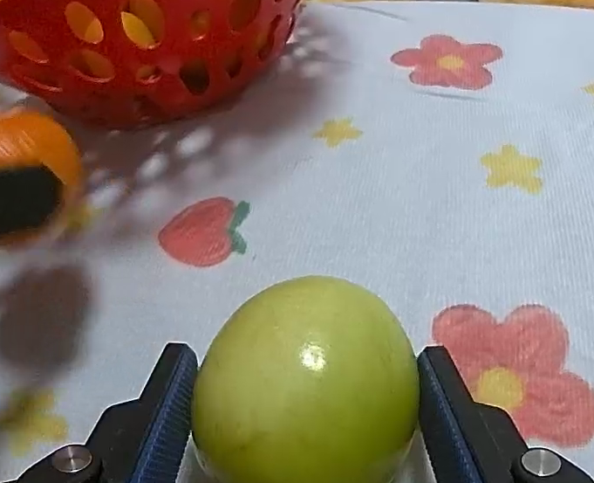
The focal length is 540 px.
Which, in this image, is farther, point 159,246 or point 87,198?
point 87,198

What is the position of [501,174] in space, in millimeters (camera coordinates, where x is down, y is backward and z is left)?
(-25, -189, -76)

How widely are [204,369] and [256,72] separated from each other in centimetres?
18.2

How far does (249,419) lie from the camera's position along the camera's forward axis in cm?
9.5

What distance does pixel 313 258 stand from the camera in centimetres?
18.0

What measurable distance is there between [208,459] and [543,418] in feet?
0.29

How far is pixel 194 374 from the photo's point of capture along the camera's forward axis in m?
0.12

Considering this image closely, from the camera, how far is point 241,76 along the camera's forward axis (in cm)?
24.6

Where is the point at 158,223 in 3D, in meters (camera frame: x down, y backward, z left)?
(-0.007, -0.206, 0.054)

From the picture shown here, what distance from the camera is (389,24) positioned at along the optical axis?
281 mm

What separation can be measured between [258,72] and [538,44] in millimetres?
145

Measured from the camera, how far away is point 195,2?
0.18m

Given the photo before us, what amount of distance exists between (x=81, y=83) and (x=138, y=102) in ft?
0.11

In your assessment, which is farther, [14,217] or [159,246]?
[159,246]

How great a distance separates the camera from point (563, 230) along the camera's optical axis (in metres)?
0.17

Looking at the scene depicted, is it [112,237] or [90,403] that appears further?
[112,237]

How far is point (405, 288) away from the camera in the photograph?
6.49 inches
